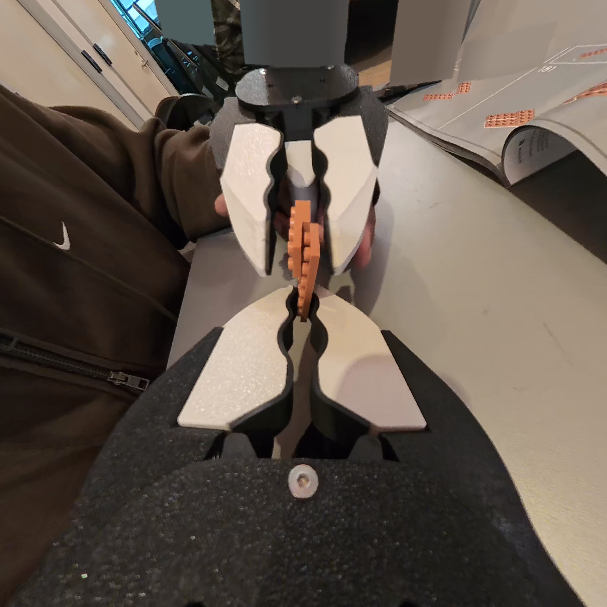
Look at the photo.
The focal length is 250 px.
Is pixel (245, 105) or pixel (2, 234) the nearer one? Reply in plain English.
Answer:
That's pixel (245, 105).
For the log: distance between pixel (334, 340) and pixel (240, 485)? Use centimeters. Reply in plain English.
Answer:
I'd say 5.2 cm.
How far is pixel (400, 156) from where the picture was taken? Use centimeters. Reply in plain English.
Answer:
Roughly 24.9 cm.
